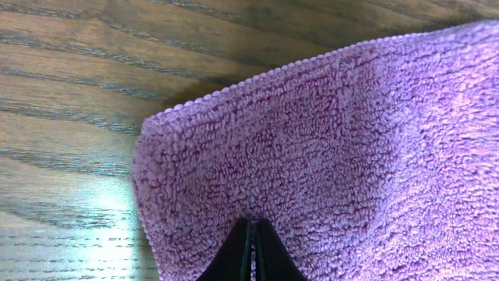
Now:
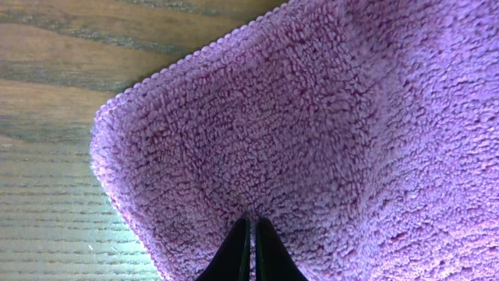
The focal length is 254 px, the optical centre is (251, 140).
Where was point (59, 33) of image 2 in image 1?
[109, 129]
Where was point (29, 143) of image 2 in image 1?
[62, 228]
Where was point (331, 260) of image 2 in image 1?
out of view
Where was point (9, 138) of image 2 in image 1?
[43, 223]
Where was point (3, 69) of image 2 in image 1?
[50, 159]
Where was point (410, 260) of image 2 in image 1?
out of view
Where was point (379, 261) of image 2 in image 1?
out of view
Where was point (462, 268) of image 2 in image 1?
out of view
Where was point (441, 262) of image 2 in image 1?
out of view
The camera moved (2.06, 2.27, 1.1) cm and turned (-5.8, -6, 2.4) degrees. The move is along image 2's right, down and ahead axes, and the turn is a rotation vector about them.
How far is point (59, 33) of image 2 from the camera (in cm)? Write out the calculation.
In image 1: (109, 129)
Lens distortion: small
Corrected for the turn = (109, 129) rotated by (5.8, 6, -2.4) degrees = (140, 109)
Shift in x = 140 − 59 = 81 px
Pixels from centre = 140 − 251 = -111 px
Depth = (focal length × move right − pixels from centre × move ahead) / shift = (254 × 2.06 − (-111) × 1.1) / 81 = (523.24 − (-122.1)) / 81 = 645.34 / 81 = 8.0 cm
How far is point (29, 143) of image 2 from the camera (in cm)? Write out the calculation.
In image 1: (62, 228)
Lens distortion: small
Corrected for the turn = (62, 228) rotated by (5.8, 6, -2.4) degrees = (108, 202)
Shift in x = 108 − 29 = 79 px
Pixels from centre = 108 − 251 = -143 px
Depth = (focal length × move right − pixels from centre × move ahead) / shift = (254 × 2.06 − (-143) × 1.1) / 79 = (523.24 − (-157.3)) / 79 = 680.54 / 79 = 8.6 cm
